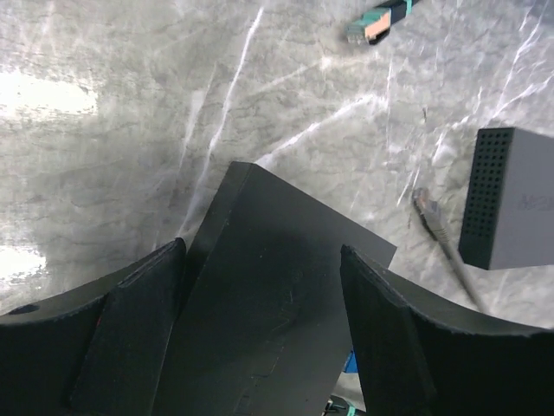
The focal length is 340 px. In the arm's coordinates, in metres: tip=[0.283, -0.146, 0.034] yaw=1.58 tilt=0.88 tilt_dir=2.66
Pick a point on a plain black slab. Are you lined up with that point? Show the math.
Plain black slab: pixel (260, 344)
Going straight down, the gripper lands at: (262, 250)
Gap right in the picture ≈ -0.002 m
Gap up in the picture ≈ -0.040 m
Picture right, in the arm's axes = (cos(yaw), sin(yaw)) = (cos(1.58), sin(1.58)) = (-0.009, 1.000)
Picture up, in the arm's axes = (-sin(yaw), cos(yaw)) = (-1.000, -0.009)
Move = gap right * picture right + gap up * picture up = -0.002 * (-0.009, 1.000) + (-0.040) * (-1.000, -0.009) = (0.040, -0.002) m
Target = tip + move = (0.283, -0.146) + (0.040, -0.002) = (0.323, -0.148) m
Length of the move = sqrt(0.040^2 + (-0.002)^2) = 0.040 m
Lined up (within 0.02 m)? 0.040 >= 0.02, so no
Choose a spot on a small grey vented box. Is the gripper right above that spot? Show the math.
Small grey vented box: pixel (508, 216)
Going straight down, the gripper lands at: (262, 250)
Gap right in the picture ≈ 0.191 m
Gap up in the picture ≈ 0.004 m
Picture right, in the arm's axes = (cos(yaw), sin(yaw)) = (cos(1.58), sin(1.58)) = (-0.009, 1.000)
Picture up, in the arm's axes = (-sin(yaw), cos(yaw)) = (-1.000, -0.009)
Move = gap right * picture right + gap up * picture up = 0.191 * (-0.009, 1.000) + 0.004 * (-1.000, -0.009) = (-0.006, 0.191) m
Target = tip + move = (0.283, -0.146) + (-0.006, 0.191) = (0.277, 0.045) m
Length of the move = sqrt((-0.006)^2 + 0.191^2) = 0.191 m
Lined up (within 0.02 m)? 0.191 >= 0.02, so no
